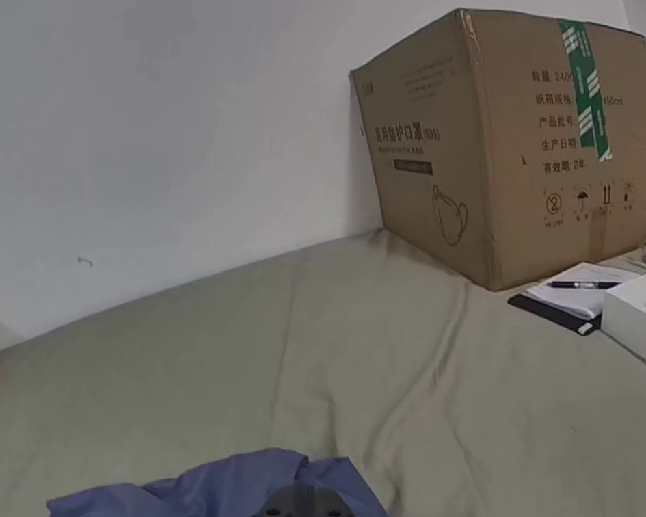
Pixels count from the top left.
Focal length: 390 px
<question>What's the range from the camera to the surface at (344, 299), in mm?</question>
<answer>I'd estimate 752 millimeters.</answer>
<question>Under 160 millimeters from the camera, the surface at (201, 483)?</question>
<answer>no</answer>
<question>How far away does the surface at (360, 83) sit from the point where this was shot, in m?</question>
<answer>1.064 meters or so.</answer>
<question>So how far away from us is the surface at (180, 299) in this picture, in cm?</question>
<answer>Roughly 96.9 centimeters from the viewpoint.</answer>
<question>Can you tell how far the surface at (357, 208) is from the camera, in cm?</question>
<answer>120.4 centimeters.</answer>
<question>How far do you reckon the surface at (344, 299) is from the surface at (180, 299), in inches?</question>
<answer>Best guess: 18.4 inches.</answer>
